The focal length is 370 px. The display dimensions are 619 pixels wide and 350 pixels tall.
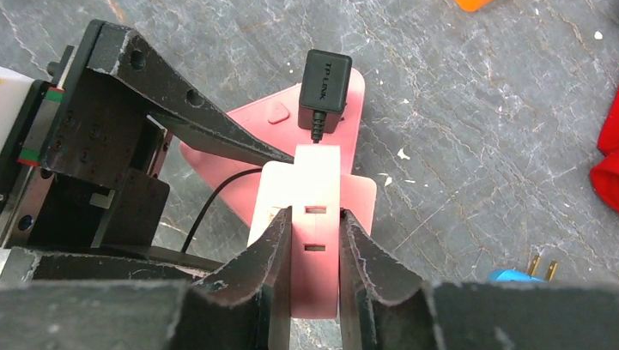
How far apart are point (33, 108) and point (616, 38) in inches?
16.31

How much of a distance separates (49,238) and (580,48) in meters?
0.398

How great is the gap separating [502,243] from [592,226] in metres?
0.073

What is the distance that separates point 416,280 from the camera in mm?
77

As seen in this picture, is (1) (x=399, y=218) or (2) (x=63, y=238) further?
(1) (x=399, y=218)

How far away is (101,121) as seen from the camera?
15.4cm

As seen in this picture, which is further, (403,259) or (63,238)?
(403,259)

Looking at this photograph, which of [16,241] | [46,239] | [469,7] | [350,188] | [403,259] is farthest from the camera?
[469,7]

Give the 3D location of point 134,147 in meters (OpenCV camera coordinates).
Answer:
(-0.084, -0.013, 0.179)

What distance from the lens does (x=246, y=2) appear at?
33.4 centimetres

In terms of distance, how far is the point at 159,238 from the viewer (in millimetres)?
298

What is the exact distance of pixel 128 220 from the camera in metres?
0.189

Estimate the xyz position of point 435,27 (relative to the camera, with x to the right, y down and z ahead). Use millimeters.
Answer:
(111, -129, 320)

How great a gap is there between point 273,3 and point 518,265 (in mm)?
300

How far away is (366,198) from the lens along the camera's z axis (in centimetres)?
19.4

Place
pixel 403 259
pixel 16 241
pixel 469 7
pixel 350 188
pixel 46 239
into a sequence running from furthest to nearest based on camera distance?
1. pixel 469 7
2. pixel 403 259
3. pixel 350 188
4. pixel 46 239
5. pixel 16 241

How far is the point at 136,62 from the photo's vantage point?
149mm

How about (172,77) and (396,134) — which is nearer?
(172,77)

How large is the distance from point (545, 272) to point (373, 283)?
0.268 metres

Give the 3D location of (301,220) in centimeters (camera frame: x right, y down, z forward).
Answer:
(-0.2, 1.6, 12.6)

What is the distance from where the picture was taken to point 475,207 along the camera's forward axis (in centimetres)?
28.9

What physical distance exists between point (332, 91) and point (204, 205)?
0.131m

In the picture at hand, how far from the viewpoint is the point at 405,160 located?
299 mm
